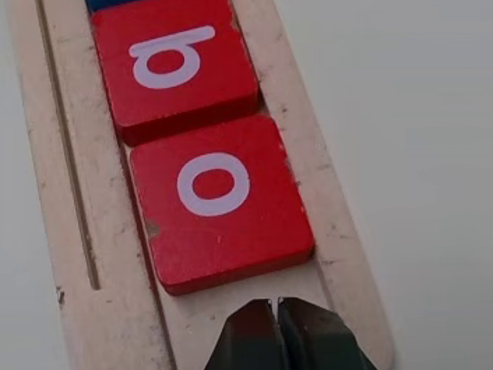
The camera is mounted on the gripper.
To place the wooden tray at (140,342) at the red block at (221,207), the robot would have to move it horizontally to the right in the image.
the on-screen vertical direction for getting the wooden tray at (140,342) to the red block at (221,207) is up
